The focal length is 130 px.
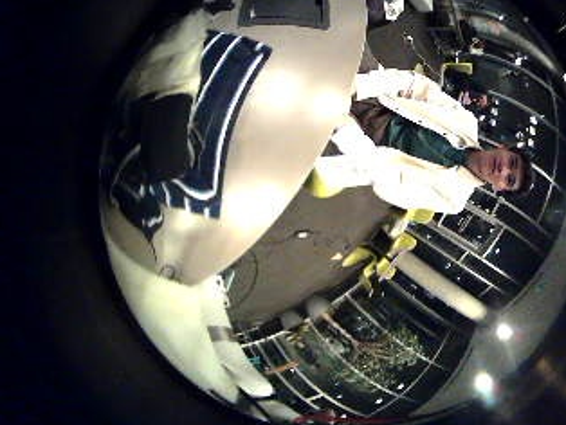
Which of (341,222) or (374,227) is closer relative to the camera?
(341,222)

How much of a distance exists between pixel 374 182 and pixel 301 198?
0.88 m

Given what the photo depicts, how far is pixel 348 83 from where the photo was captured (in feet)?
0.47

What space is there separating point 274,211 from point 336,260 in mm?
2298

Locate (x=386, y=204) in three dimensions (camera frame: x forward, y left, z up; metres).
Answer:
(1.953, -1.827, 0.086)

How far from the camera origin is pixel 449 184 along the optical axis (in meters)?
0.21

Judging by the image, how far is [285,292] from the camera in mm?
2116

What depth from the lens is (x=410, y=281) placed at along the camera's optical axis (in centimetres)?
387.6

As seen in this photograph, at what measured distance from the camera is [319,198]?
1.30 meters

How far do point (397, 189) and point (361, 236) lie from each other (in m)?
2.15

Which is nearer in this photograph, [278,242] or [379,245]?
[278,242]

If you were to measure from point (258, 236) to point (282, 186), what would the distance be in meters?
0.10

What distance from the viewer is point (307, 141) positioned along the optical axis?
0.629 ft

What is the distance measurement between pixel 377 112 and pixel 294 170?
455mm

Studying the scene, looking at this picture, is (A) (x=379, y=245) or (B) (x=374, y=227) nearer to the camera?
(B) (x=374, y=227)

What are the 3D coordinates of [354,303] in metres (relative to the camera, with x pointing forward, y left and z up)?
(2.901, -1.549, -2.462)

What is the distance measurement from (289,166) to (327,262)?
218.5 cm

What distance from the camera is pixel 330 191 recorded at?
657 millimetres

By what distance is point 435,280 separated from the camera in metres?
1.66

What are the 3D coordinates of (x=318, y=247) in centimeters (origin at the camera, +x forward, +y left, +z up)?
(176.1, -43.4, -47.1)

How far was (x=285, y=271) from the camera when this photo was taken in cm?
176.6
